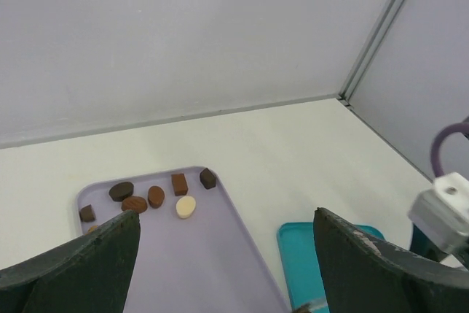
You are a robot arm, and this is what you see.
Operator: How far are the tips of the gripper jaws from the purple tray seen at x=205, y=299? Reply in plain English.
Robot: 279 millimetres from the fingertips.
